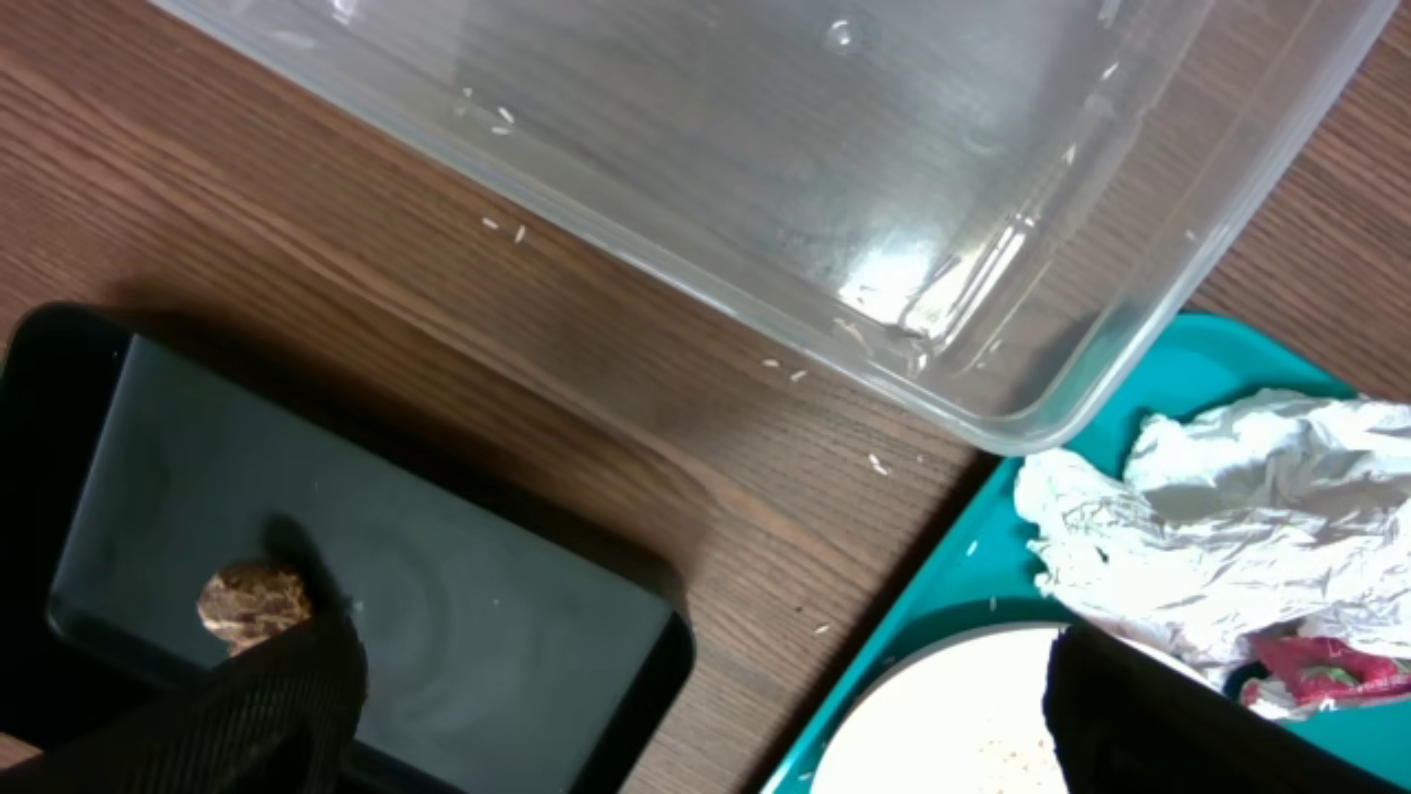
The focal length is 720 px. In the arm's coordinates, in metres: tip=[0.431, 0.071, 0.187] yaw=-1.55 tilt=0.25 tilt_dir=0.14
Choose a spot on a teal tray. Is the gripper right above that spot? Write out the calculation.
Teal tray: at (1213, 362)
Where the gripper would land: (719, 382)
Gap right in the picture: about 0.184 m
Gap up in the picture: about 0.013 m
Picture right, in the arm's axes = (cos(yaw), sin(yaw)) = (cos(-1.55), sin(-1.55)) = (0.021, -1.000)
Picture up, in the arm's axes = (-sin(yaw), cos(yaw)) = (1.000, 0.021)
Move = gap right * picture right + gap up * picture up = 0.184 * (0.021, -1.000) + 0.013 * (1.000, 0.021) = (0.017, -0.184) m
New position = tip + move = (0.431, 0.071) + (0.017, -0.184) = (0.448, -0.113) m
Distance to move = sqrt(0.017^2 + (-0.184)^2) = 0.185 m
Lined up (within 0.02 m)? 0.185 >= 0.02, so no
